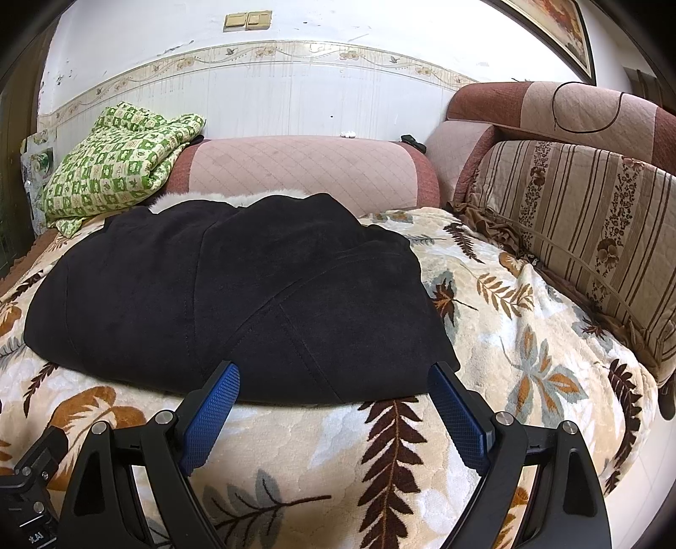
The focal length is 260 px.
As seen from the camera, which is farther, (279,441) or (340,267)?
(340,267)

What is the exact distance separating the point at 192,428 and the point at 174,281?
13.0cm

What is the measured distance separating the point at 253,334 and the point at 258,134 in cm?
85.8

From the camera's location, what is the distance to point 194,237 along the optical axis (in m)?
0.190

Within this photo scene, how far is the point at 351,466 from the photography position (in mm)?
151

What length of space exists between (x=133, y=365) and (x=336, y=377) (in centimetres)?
15.4

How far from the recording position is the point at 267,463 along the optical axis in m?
0.146

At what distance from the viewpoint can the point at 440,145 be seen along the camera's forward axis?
29.96 inches

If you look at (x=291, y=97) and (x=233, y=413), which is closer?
(x=233, y=413)

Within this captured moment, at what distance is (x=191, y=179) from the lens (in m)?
0.552

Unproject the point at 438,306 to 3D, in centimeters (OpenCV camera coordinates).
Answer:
(13.1, 1.9, 30.8)

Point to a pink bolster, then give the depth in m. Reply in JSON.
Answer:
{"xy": [304, 169], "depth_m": 0.602}

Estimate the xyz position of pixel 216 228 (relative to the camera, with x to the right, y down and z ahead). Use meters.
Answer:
(-0.101, -0.054, 0.202)

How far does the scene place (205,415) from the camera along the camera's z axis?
0.076 m

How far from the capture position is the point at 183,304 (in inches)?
6.22

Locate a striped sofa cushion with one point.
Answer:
[583, 237]

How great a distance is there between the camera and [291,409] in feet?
0.628

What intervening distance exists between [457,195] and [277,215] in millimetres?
674

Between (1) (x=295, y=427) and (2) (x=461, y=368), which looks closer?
(1) (x=295, y=427)
